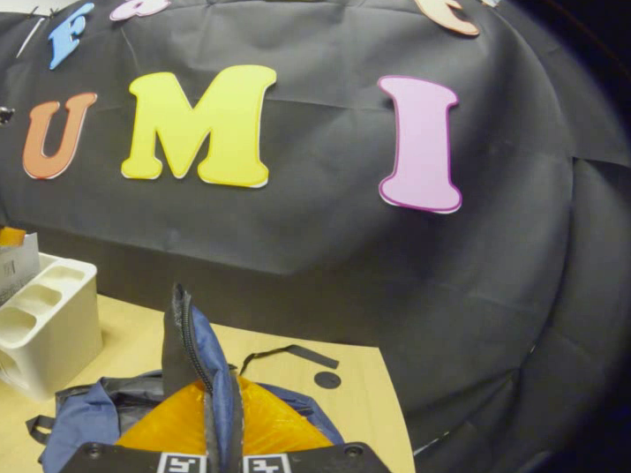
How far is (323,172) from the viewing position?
0.516 m

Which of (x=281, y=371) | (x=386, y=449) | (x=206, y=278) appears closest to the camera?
(x=386, y=449)

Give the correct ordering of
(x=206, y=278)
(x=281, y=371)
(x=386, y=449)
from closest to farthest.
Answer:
(x=386, y=449), (x=281, y=371), (x=206, y=278)

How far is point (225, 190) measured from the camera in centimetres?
53.8

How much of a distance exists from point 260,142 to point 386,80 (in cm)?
29.0

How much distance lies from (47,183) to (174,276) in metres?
0.535

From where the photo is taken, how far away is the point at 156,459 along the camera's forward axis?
4.8cm

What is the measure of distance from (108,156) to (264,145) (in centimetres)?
39.2

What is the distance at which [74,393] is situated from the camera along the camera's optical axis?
0.240m

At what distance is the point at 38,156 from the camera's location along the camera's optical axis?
54.7 centimetres

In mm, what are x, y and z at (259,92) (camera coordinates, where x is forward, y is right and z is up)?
(511, -84, 330)

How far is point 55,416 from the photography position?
0.649 ft

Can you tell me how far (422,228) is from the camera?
1.687 ft

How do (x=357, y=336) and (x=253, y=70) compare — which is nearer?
(x=253, y=70)

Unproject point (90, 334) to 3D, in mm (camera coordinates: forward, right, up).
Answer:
(346, -364, -180)

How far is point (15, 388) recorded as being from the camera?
19.7 centimetres

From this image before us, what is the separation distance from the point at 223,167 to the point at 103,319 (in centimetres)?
46.6

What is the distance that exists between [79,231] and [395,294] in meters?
0.775

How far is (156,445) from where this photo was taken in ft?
0.194

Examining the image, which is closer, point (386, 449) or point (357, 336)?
point (386, 449)

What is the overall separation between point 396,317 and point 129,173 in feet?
2.266

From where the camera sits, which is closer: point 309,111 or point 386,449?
point 386,449

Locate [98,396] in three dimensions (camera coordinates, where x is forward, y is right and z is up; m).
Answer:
(0.244, -0.271, -0.241)
